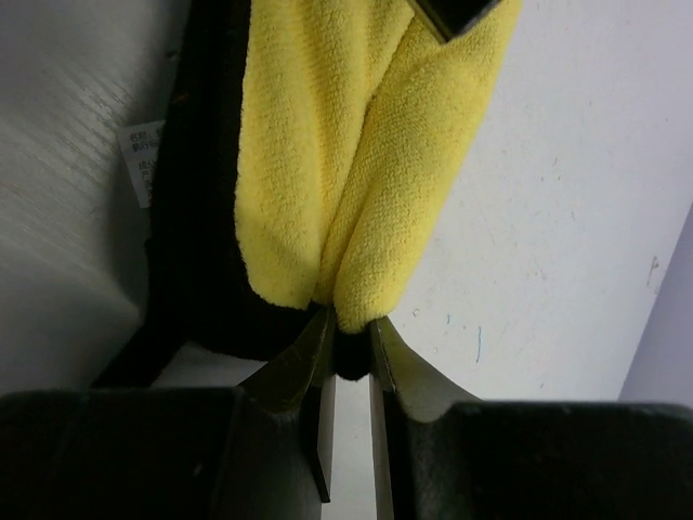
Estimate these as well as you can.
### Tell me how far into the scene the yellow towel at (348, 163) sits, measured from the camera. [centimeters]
Approx. 13.7 cm

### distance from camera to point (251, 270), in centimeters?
Approx. 12.4 cm

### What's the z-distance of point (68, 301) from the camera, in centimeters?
Approx. 10.4 cm

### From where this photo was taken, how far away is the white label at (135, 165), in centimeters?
Approx. 10.7 cm

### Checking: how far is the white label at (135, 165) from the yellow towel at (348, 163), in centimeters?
Approx. 6.1 cm

